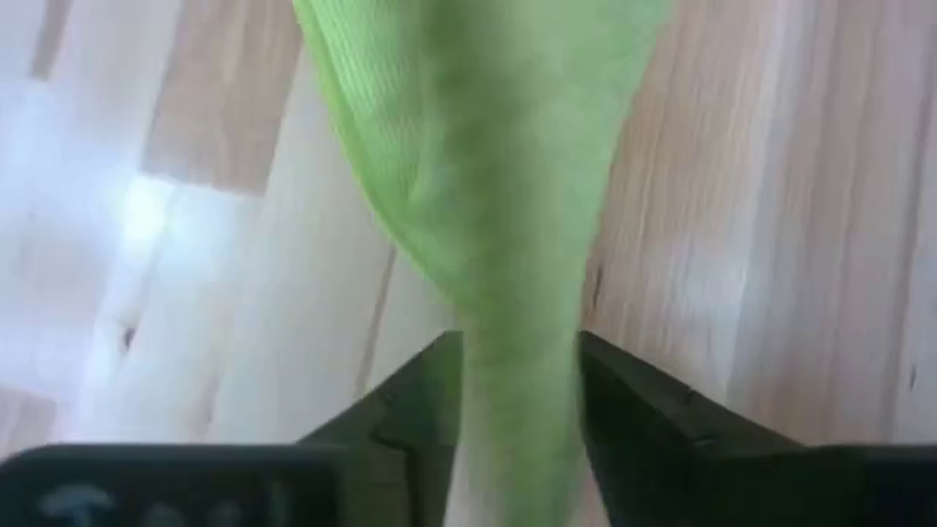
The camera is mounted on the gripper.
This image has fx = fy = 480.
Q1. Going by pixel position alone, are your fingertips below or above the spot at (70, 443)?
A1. above

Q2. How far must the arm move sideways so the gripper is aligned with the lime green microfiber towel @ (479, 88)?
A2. 0.9 cm to the left

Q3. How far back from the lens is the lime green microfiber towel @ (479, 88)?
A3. about 12.1 cm

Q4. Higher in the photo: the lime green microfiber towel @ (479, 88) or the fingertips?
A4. the lime green microfiber towel @ (479, 88)

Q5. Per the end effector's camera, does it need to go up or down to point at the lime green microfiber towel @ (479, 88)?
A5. up

